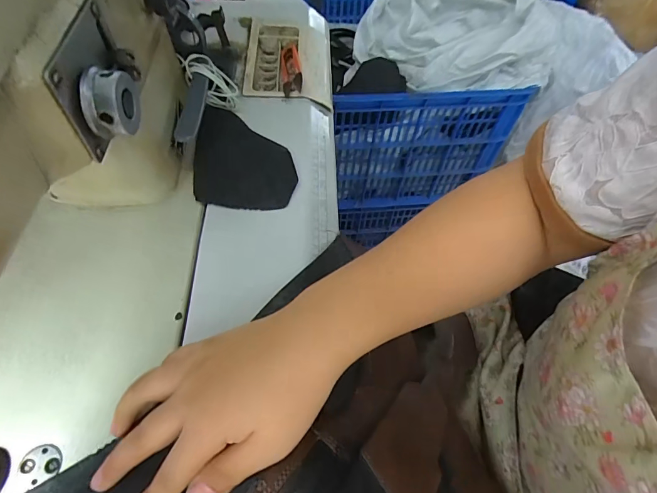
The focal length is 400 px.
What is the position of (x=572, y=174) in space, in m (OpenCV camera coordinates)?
(0.151, -0.044, 0.247)

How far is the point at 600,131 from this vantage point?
23.3 centimetres

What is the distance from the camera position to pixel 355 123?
0.73m

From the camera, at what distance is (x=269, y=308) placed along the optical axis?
0.30 m

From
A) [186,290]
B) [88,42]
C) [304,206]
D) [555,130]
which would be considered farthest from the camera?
[304,206]

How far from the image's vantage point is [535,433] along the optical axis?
0.982 ft

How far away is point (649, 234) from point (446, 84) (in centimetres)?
55.7

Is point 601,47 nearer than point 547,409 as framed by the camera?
No

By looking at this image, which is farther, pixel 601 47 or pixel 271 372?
pixel 601 47

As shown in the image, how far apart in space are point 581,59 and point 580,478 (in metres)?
0.79

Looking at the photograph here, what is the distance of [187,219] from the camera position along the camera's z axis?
14.12 inches

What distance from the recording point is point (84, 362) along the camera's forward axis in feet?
0.94

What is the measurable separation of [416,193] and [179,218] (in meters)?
0.64

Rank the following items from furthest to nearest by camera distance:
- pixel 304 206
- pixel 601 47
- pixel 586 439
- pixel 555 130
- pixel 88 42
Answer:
pixel 601 47 → pixel 304 206 → pixel 555 130 → pixel 88 42 → pixel 586 439

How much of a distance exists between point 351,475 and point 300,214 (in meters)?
0.22

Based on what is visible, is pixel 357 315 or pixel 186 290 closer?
pixel 357 315

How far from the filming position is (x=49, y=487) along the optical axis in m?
0.24

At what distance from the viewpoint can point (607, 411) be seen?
0.20 meters

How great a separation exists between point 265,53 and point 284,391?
43.9 cm

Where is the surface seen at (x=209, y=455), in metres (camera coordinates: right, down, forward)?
(-0.066, 0.115, 0.220)

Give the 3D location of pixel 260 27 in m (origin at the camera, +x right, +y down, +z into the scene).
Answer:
(-0.086, -0.277, 0.509)

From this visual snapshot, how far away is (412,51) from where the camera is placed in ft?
2.35

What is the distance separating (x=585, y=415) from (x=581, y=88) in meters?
0.80
